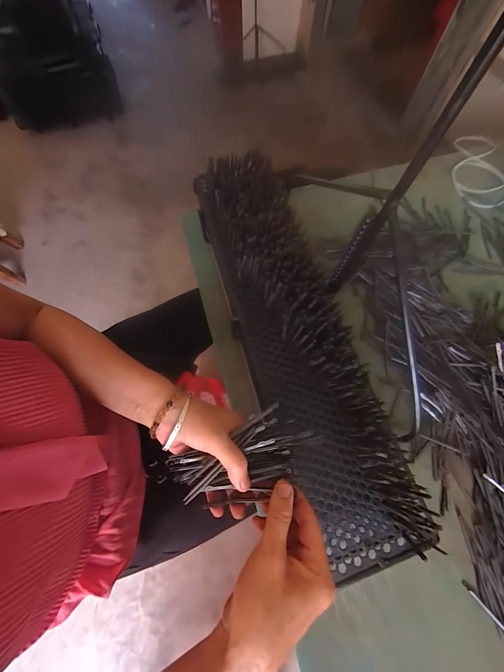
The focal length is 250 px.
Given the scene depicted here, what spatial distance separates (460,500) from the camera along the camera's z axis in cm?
34.7

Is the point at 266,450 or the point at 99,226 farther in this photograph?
the point at 99,226

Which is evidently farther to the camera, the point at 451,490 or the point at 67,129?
the point at 67,129

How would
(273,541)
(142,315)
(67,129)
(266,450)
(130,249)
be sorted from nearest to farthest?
(273,541), (266,450), (142,315), (130,249), (67,129)

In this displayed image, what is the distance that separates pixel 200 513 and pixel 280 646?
23.1 cm

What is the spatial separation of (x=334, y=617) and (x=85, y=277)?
1542 millimetres

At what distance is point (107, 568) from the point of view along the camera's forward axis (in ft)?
0.993

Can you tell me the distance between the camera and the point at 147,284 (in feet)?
4.186

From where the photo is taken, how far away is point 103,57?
151.9 cm

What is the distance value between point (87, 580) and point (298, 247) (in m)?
0.491

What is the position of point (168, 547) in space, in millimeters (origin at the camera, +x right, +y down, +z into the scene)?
(-120, 304, 357)

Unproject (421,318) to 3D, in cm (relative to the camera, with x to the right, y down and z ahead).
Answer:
(29.8, -3.1, 43.7)

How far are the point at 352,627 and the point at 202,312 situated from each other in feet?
1.873

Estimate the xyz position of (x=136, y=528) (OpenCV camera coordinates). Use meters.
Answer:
(-0.152, 0.253, 0.325)

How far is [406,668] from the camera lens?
0.930 feet

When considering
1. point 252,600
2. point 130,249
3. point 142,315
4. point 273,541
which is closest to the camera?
point 252,600

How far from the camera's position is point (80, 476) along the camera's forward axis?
22.3cm

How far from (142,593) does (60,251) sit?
1557mm

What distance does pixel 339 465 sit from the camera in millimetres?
283

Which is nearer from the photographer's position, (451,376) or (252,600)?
(252,600)

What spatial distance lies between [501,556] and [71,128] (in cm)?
270.0

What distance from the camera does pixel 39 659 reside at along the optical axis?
757 mm

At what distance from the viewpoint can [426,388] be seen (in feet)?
1.241
